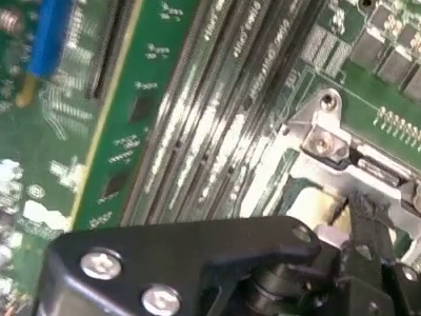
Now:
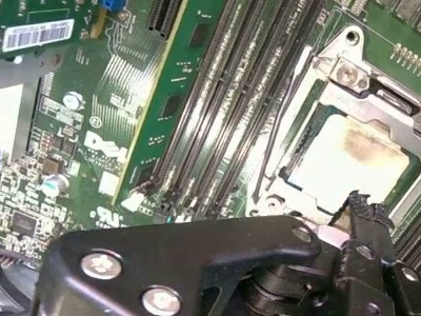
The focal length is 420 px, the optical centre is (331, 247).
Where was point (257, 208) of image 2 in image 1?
hidden
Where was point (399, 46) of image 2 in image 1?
[383, 110]
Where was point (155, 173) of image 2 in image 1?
hidden
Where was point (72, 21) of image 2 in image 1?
out of view
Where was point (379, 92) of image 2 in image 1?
[360, 162]
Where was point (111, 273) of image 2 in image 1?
on the gripper
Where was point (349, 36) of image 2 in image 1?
[325, 99]
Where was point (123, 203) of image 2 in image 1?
hidden
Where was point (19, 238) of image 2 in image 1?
out of view
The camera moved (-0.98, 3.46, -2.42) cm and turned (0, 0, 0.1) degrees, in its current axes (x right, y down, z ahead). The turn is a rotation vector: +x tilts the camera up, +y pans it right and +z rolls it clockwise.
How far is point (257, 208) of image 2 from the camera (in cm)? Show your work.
In image 1: hidden, so can't triangulate
Depth by eye ≈ 20.9 cm
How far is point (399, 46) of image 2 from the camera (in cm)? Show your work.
In image 1: (383, 110)
Lens distortion: small
Without the rotation = (383, 110) rotated by (0, 0, -0.1) degrees = (383, 110)
Shift in y = 110 - 46 = 64 px
Pixels from centre = 110 - 247 = -137 px
Depth = (focal length × move down - pixels from centre × move ahead) / shift = (420 × 3.46 - (-137) × (-2.42)) / 64 = (1453.2 - 331.54) / 64 = 1121.66 / 64 = 17.5 cm
